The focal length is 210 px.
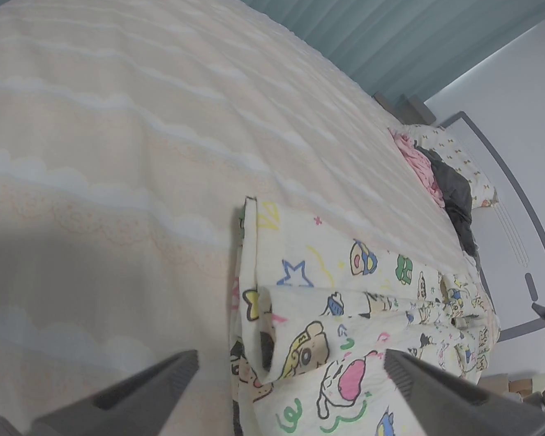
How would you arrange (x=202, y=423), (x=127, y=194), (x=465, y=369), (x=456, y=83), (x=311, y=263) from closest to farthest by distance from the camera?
(x=202, y=423)
(x=127, y=194)
(x=311, y=263)
(x=465, y=369)
(x=456, y=83)

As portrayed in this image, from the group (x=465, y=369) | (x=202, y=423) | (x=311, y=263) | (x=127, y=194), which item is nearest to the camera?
(x=202, y=423)

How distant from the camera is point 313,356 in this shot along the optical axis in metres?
0.101

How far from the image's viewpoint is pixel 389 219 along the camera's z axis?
0.315 m

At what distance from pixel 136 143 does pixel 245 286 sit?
0.122m

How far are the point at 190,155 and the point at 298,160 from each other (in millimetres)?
121

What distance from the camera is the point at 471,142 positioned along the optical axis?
1.069m

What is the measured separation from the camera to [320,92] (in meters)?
0.445

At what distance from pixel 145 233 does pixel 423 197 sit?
29.89 inches

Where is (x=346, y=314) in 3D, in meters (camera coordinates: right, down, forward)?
(0.049, 0.064, 0.128)

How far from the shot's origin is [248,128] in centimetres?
21.4

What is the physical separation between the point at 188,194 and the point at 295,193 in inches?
3.98

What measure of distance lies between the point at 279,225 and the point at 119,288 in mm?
98

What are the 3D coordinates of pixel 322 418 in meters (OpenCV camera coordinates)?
(0.026, 0.109, 0.083)

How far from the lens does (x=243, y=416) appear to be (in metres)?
0.081

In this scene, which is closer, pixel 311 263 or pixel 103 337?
pixel 103 337

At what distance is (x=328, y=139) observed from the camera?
32.2 centimetres

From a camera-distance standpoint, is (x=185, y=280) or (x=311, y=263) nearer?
(x=185, y=280)

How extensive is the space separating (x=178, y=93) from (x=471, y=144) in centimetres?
172.0

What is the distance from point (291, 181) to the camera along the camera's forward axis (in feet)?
0.683

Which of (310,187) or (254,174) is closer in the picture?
(254,174)

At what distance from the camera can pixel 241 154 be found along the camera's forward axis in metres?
0.187

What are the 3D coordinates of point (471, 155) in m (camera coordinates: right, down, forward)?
(1.312, -0.476, 1.067)
